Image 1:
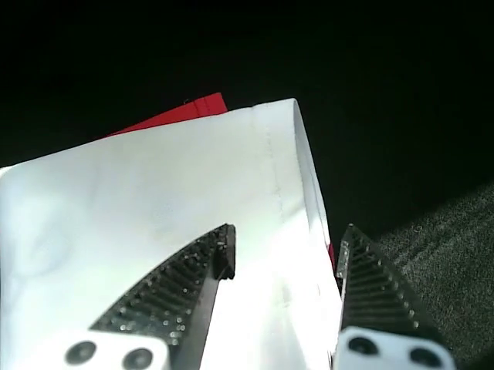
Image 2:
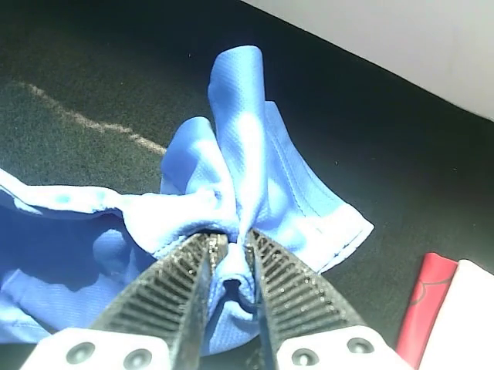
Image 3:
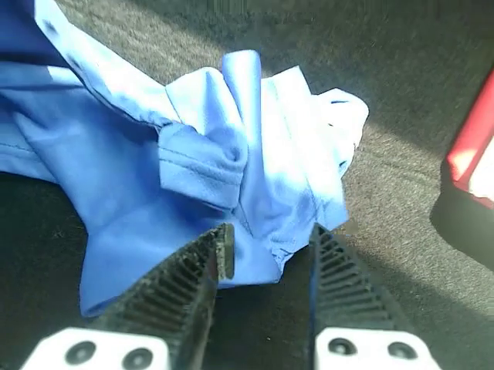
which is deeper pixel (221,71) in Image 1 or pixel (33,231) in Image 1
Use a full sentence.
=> Of the two, pixel (221,71) in Image 1 and pixel (33,231) in Image 1, the farther is pixel (221,71) in Image 1.
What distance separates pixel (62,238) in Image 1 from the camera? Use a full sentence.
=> The photo places pixel (62,238) in Image 1 at a depth of 21.0 cm.
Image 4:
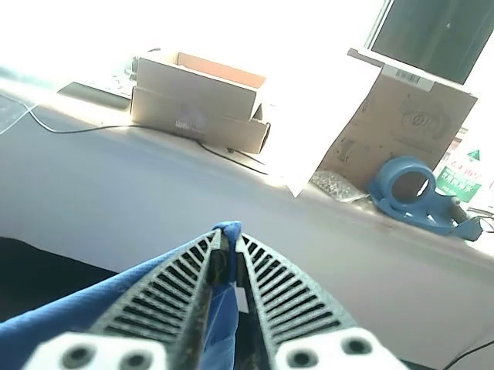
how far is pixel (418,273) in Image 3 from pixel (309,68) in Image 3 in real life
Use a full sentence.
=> The distance separating pixel (309,68) in Image 3 and pixel (418,273) in Image 3 is roughly 17.0 cm.
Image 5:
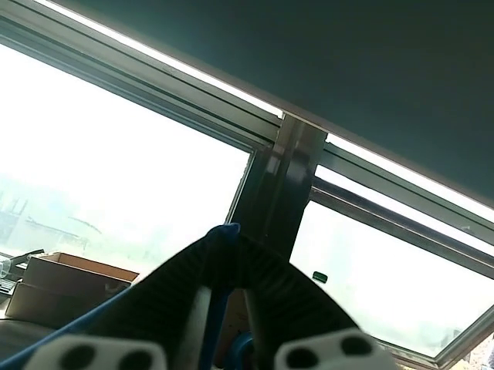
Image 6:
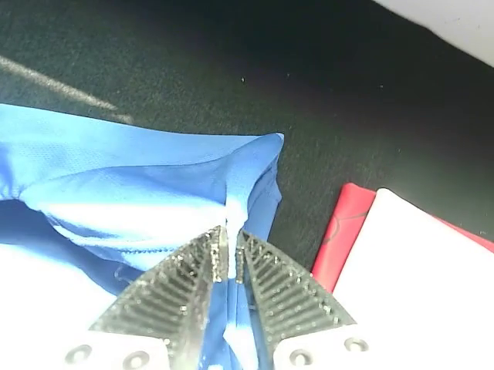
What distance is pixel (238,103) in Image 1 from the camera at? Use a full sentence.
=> The z-distance from the camera to pixel (238,103) in Image 1 is 23.8 cm.
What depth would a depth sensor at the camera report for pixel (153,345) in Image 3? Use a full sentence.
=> Looking through the camera, pixel (153,345) in Image 3 is about 7.5 cm away.
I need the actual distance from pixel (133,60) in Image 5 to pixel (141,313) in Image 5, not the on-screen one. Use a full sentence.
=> Measured point to point, pixel (133,60) in Image 5 and pixel (141,313) in Image 5 are 66.2 cm apart.
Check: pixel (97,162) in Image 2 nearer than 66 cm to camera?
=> yes
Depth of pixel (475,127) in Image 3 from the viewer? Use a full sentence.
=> The depth at pixel (475,127) in Image 3 is 23.5 cm.
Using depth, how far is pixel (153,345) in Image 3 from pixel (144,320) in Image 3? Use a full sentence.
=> The distance from pixel (153,345) in Image 3 to pixel (144,320) in Image 3 is 1.4 cm.
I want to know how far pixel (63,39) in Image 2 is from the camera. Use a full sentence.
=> The depth at pixel (63,39) in Image 2 is 34.2 cm.
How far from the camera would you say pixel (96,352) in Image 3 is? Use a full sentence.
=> From the lens, pixel (96,352) in Image 3 is about 7.3 cm away.
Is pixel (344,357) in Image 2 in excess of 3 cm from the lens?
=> yes
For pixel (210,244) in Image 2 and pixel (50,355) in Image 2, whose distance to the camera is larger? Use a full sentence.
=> Of pixel (210,244) in Image 2 and pixel (50,355) in Image 2, the one with the larger depth is pixel (210,244) in Image 2.
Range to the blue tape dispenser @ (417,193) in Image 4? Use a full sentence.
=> The blue tape dispenser @ (417,193) in Image 4 has a depth from the camera of 56.7 cm.
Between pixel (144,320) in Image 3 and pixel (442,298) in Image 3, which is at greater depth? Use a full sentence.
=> Looking at pixel (144,320) in Image 3 and pixel (442,298) in Image 3, the one further back is pixel (442,298) in Image 3.
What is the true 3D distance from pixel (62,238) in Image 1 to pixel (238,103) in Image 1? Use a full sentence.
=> A straight line from pixel (62,238) in Image 1 to pixel (238,103) in Image 1 would be 14.0 cm long.
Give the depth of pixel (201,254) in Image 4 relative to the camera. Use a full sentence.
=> By my estimate, pixel (201,254) in Image 4 is 11.9 cm from the camera.
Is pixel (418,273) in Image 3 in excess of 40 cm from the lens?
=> no
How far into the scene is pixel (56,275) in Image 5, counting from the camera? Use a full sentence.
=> The photo places pixel (56,275) in Image 5 at a depth of 55.5 cm.
